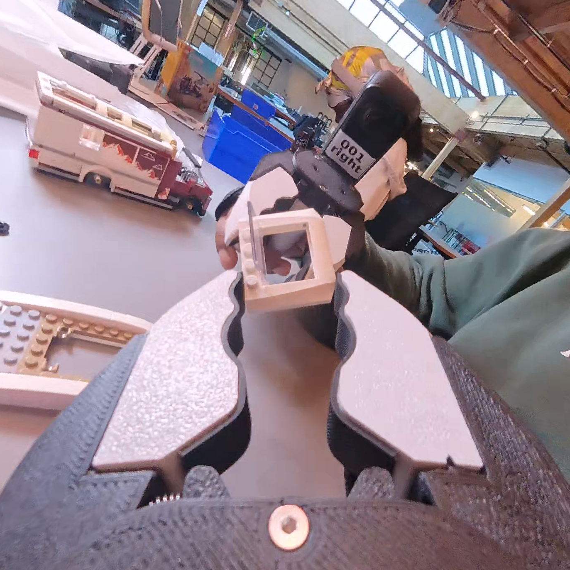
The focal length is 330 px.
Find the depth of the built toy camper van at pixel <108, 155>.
331 millimetres
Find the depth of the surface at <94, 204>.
320 millimetres
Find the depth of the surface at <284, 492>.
185 millimetres
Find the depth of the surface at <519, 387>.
251 millimetres
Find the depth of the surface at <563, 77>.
4283 millimetres
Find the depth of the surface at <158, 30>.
980 millimetres
